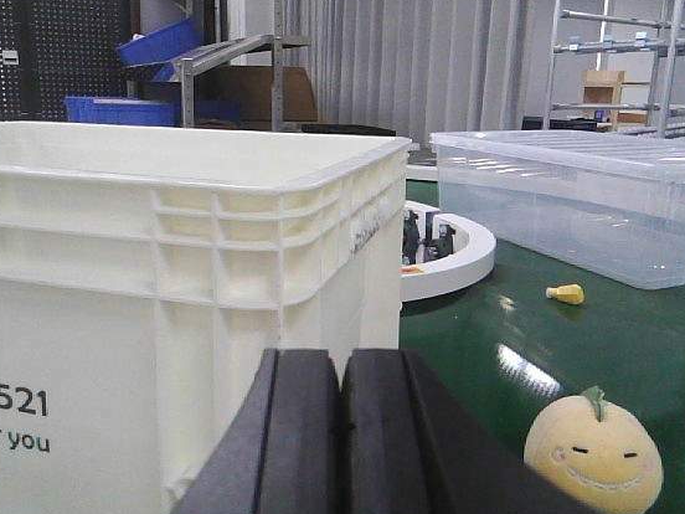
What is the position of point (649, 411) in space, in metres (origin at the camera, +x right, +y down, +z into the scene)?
(0.264, 0.133, 0.540)

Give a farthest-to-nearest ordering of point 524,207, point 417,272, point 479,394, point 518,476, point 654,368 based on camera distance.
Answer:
point 524,207, point 417,272, point 654,368, point 479,394, point 518,476

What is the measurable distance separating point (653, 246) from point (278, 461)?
0.861 metres

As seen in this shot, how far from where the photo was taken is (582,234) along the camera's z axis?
0.935 meters

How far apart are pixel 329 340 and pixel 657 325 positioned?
55.6 centimetres

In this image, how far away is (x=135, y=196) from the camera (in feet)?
0.838

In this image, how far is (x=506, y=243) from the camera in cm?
108.9

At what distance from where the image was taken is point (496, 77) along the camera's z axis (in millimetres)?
2800

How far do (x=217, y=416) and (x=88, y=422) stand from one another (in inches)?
3.07

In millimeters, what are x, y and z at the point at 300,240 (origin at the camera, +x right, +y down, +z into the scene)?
(-17, -7, 258)

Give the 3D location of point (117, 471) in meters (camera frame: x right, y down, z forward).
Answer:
(-0.110, 0.105, 0.307)

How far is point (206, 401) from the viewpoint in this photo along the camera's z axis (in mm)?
284

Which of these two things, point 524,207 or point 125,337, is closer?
point 125,337

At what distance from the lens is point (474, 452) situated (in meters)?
0.085

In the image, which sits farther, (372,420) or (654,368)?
(654,368)

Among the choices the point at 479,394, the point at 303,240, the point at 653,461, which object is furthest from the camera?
the point at 479,394

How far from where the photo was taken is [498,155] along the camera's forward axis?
1083 millimetres

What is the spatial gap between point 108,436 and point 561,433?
0.830ft

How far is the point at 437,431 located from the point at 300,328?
0.630 ft

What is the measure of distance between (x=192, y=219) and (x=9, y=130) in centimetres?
42.1

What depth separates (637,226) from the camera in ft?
2.755

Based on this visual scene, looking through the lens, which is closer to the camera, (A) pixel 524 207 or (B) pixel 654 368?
(B) pixel 654 368

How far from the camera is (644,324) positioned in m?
0.730
